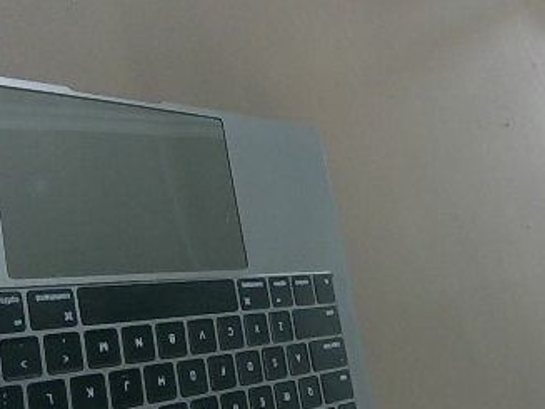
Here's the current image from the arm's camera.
Operator: Tell me: point (x=85, y=7) or point (x=9, y=237), which is nearer the camera?
Robot: point (x=9, y=237)
Operator: Let me know the depth of point (x=204, y=202).
Robot: 40.1 cm
Operator: Give me the depth of point (x=484, y=131).
Robot: 67.1 cm
